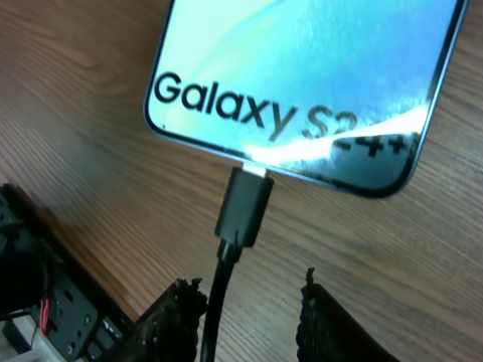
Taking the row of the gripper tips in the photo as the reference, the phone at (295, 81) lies above it.
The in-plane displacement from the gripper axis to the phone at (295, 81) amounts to 0.011 metres to the right and 0.059 metres up.
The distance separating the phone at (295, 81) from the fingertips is 0.062 metres.
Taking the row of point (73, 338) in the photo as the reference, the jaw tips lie above it.
